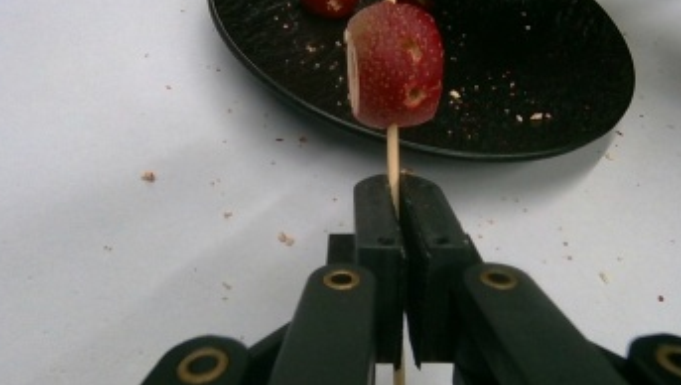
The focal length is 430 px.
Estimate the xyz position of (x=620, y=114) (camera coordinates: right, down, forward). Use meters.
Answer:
(0.119, -0.033, 0.180)

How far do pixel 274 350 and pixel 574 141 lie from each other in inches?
5.83

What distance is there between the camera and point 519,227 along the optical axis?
0.165 metres

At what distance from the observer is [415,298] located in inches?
3.18

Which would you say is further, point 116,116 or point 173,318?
point 116,116

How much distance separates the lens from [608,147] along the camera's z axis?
20.1 cm

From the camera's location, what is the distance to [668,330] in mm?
148

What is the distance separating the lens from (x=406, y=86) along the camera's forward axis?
3.43 inches

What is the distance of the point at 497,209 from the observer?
0.169 meters

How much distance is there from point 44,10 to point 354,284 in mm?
214

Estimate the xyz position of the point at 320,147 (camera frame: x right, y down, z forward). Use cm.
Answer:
(-0.8, -1.8, 17.4)

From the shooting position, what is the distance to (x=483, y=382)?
68mm

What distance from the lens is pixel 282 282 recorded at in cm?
13.9

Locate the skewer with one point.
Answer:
(394,153)

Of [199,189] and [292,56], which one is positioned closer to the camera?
[199,189]

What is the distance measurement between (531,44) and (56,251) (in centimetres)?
23.0

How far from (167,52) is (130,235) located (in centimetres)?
9.5

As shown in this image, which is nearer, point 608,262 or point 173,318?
point 173,318
